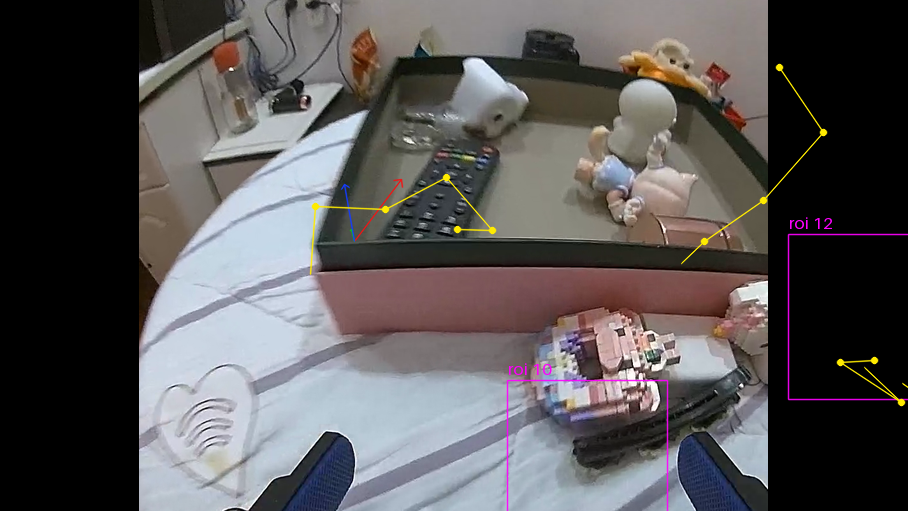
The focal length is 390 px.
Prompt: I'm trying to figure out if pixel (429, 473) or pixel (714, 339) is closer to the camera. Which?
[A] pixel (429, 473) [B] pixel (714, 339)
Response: [A]

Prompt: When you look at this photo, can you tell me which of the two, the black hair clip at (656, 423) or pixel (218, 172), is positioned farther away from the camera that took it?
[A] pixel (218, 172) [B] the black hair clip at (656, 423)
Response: [A]

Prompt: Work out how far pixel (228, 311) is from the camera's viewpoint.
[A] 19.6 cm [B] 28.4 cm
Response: [A]

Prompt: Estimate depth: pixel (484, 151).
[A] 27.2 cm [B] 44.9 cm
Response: [A]

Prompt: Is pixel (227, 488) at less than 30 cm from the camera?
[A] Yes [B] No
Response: [A]

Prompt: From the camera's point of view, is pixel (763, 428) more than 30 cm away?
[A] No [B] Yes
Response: [A]

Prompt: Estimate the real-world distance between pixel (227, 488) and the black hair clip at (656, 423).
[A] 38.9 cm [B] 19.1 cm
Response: [B]

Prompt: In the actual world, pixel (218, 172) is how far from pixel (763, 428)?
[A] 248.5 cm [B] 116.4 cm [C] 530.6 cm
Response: [B]

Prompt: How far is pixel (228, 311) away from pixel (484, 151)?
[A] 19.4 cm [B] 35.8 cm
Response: [A]

